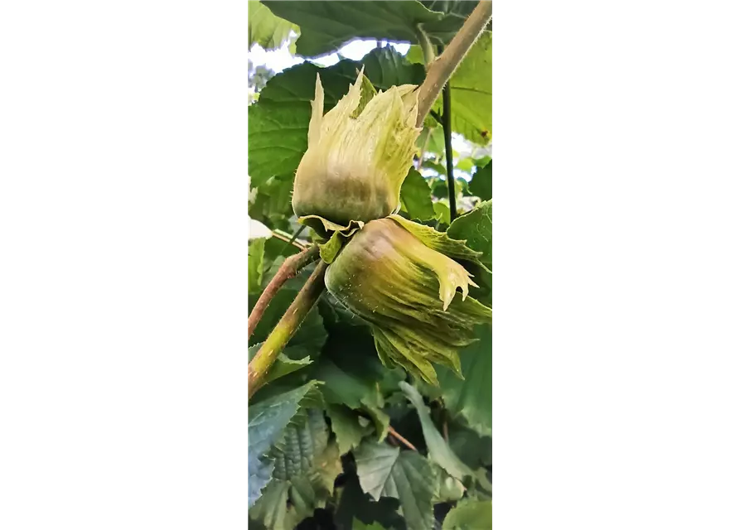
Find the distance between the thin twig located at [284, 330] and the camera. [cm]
About 20.3 cm.
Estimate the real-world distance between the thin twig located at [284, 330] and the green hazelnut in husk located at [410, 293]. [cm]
About 2.9 cm.
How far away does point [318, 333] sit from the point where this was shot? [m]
About 0.206 m.
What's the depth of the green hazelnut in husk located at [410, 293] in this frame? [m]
About 0.191 m.
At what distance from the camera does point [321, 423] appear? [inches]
About 8.2 in.
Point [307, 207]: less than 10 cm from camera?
No.
